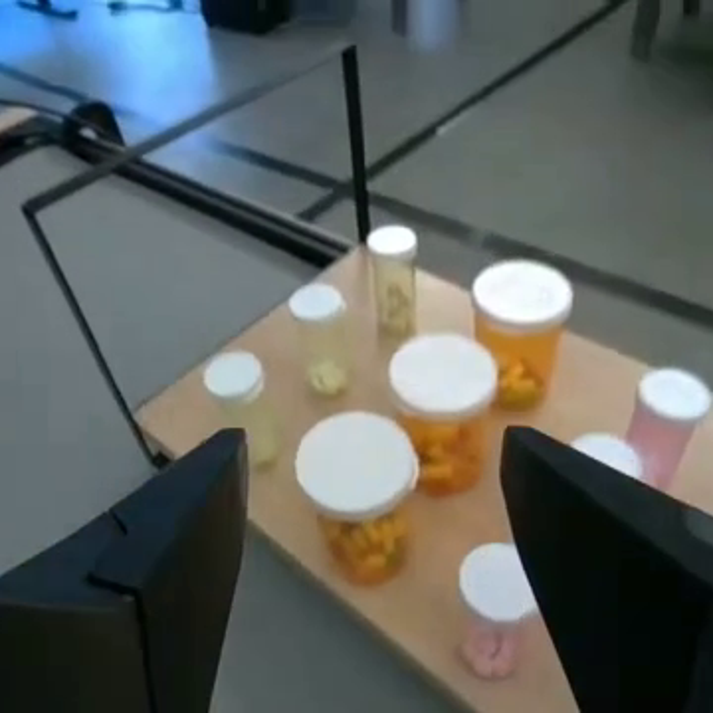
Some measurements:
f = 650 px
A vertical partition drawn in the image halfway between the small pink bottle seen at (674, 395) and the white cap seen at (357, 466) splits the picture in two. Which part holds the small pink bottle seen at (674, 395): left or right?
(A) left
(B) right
B

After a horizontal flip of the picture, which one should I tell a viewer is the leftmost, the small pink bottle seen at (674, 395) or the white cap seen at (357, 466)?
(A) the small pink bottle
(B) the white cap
A

